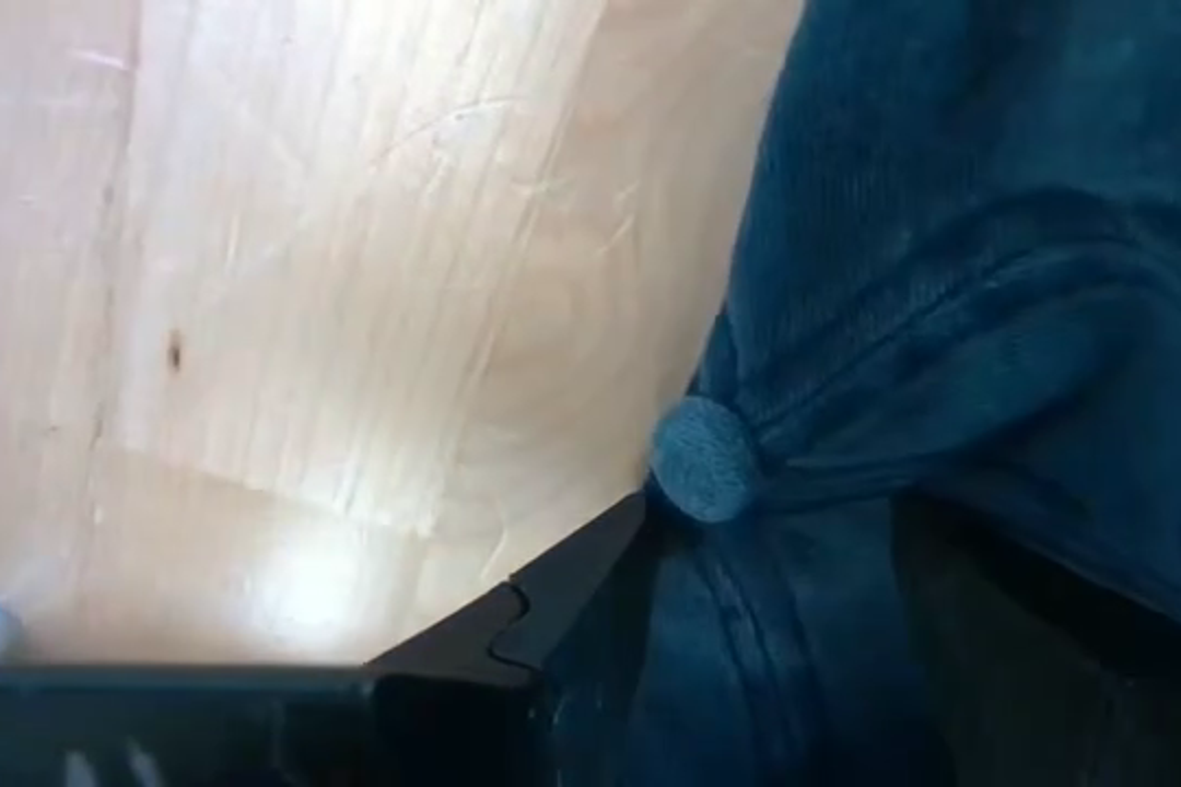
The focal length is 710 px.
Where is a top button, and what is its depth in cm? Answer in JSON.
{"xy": [698, 457], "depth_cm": 10.0}
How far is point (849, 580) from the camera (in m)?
0.104
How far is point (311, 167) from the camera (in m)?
0.086
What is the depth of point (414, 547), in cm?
11.0
